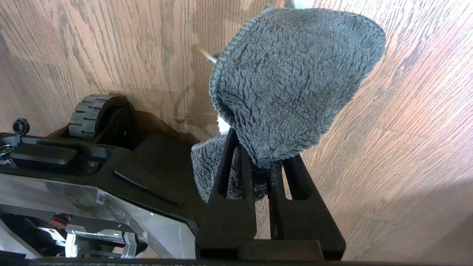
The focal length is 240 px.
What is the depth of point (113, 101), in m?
0.436
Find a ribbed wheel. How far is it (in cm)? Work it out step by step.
Pixel: (97, 103)
Edges: (70, 135), (114, 95)
Apparent span = sqrt((114 - 70)^2 + (135 - 95)^2) = 59 px
Actual span: about 9.7 cm
Distance from the camera = focal length * actual span / apparent span = 240 * 9.7 / 59 = 39.5 cm
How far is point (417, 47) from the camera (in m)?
0.346
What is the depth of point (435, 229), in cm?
60.0
